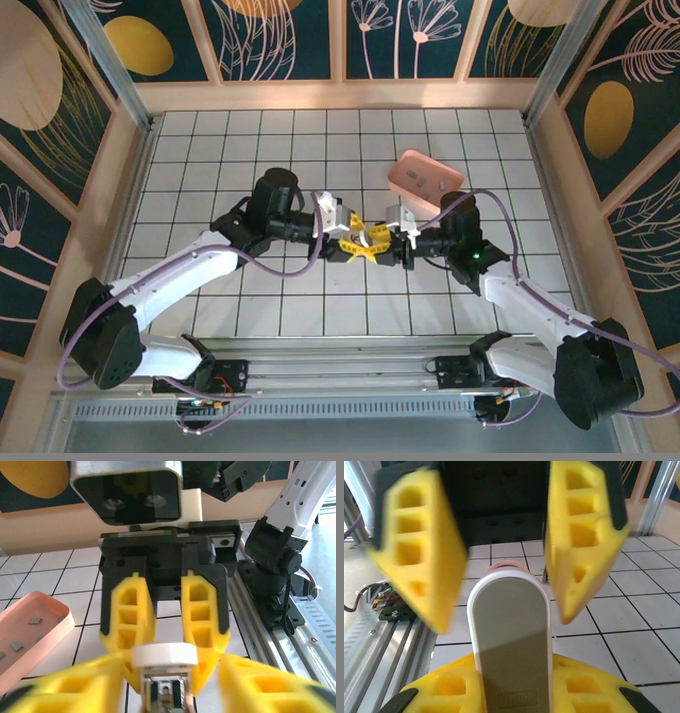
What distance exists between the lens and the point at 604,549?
0.073 metres

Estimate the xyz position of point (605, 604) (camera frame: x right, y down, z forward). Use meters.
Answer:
(0.201, 0.032, 0.442)

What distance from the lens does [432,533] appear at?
77mm

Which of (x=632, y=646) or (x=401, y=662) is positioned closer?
(x=401, y=662)

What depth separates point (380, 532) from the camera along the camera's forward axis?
0.078 m

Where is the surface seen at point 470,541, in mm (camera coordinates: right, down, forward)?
(-28, -32, 139)

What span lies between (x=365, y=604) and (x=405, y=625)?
12.8 centimetres

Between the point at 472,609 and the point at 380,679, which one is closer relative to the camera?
the point at 472,609

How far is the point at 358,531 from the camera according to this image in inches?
25.03

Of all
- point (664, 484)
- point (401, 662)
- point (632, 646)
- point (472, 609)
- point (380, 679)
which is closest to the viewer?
point (472, 609)

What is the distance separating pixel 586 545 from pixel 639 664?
13.03 inches

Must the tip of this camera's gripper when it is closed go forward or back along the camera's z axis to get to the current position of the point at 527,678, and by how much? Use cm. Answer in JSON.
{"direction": "back", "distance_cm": 2.5}

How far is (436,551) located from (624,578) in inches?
21.21

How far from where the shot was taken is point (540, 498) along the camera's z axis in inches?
4.68

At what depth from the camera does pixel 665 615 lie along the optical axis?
0.412m

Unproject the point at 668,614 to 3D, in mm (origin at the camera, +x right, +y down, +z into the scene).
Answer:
(316, 51, 415)

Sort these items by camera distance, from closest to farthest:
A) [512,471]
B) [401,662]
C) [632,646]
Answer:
1. [512,471]
2. [401,662]
3. [632,646]

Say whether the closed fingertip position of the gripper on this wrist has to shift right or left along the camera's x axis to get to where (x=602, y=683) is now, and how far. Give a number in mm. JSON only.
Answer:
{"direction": "right", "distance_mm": 26}

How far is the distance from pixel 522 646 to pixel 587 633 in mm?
348

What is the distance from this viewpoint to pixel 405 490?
82 millimetres

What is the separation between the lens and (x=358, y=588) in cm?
49.3

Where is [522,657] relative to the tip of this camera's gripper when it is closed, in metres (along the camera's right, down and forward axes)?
(0.001, -0.012, -0.027)

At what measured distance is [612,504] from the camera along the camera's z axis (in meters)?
0.076

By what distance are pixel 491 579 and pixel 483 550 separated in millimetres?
595

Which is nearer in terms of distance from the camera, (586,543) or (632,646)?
(586,543)

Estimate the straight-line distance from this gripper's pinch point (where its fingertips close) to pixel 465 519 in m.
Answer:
0.088

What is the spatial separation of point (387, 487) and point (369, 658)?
1.148 feet
